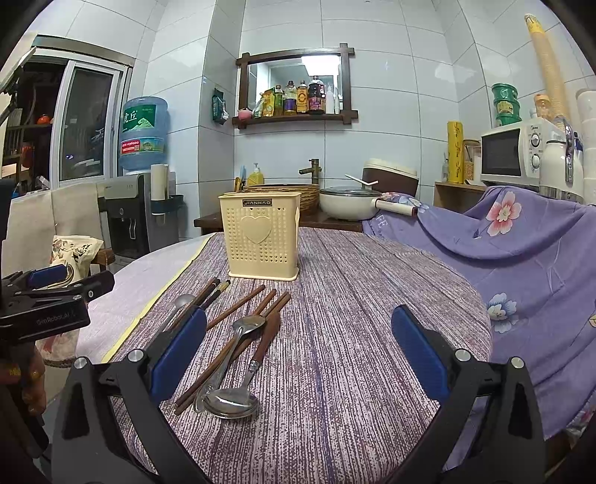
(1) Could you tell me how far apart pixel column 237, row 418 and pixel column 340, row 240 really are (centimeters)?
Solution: The actual distance between pixel column 237, row 418 and pixel column 340, row 240 is close to 57.4 centimeters.
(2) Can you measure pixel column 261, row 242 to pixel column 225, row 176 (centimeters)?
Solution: The Euclidean distance from pixel column 261, row 242 to pixel column 225, row 176 measures 107.5 centimeters.
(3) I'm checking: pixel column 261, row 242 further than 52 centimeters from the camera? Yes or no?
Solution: No
